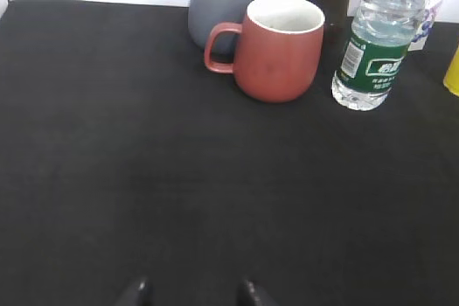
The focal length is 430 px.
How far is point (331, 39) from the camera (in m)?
0.543
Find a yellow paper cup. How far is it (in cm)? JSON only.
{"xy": [455, 76], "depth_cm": 48.2}
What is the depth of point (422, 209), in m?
0.368
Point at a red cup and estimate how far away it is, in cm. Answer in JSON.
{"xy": [274, 67], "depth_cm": 42.7}
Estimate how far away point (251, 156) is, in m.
0.407
